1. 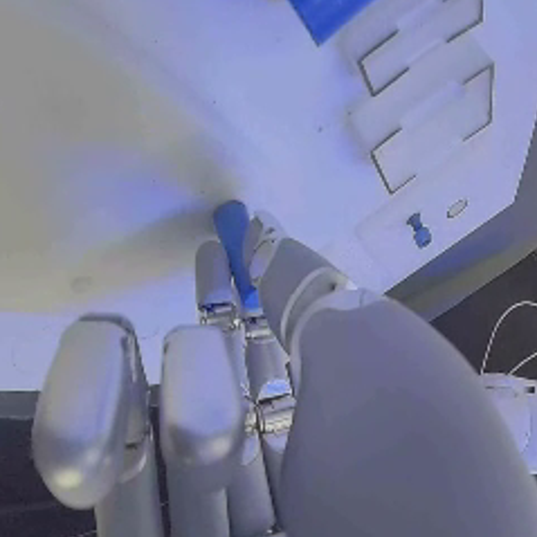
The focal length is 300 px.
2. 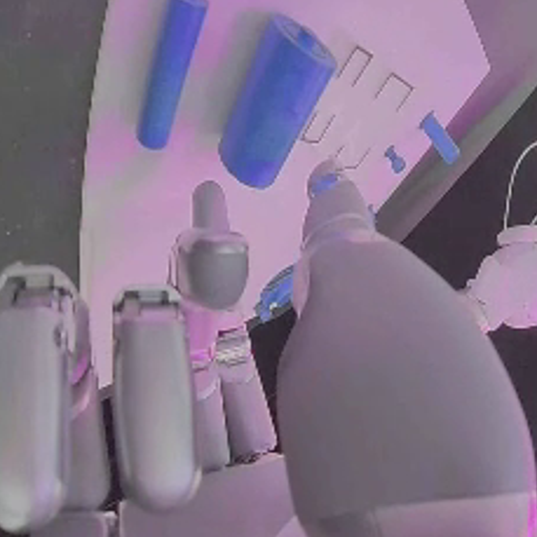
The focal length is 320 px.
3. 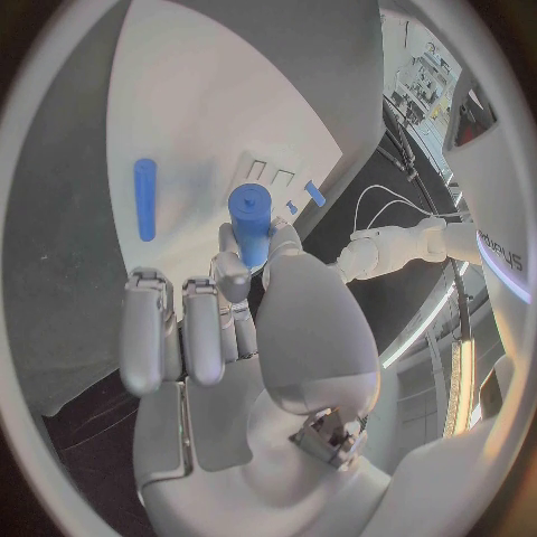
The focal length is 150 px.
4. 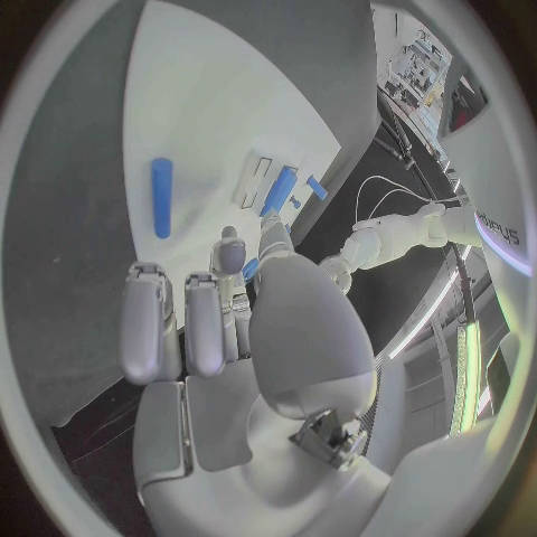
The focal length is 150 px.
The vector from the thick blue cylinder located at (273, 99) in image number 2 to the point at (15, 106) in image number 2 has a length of 10.0 cm.
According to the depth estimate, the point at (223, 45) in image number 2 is 12.1 cm from the camera.
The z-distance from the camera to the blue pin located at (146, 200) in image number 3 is 7.7 cm.
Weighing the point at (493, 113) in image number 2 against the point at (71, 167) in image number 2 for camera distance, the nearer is the point at (71, 167) in image number 2.
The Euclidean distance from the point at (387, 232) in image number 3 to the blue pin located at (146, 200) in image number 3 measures 52.0 cm.
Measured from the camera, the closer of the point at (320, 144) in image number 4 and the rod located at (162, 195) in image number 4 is the rod located at (162, 195) in image number 4.
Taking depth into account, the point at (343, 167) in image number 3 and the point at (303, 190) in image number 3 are 19.2 cm apart.
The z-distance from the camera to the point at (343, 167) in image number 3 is 35.7 cm.
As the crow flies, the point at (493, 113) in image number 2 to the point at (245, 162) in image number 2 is 53.9 cm.
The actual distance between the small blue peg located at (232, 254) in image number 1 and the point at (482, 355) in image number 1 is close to 69.0 cm.
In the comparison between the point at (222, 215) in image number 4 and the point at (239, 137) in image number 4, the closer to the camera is the point at (239, 137) in image number 4.
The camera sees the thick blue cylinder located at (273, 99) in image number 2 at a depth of 12.4 cm.
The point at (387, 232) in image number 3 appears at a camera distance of 35.0 cm.
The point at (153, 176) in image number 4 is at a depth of 7.2 cm.
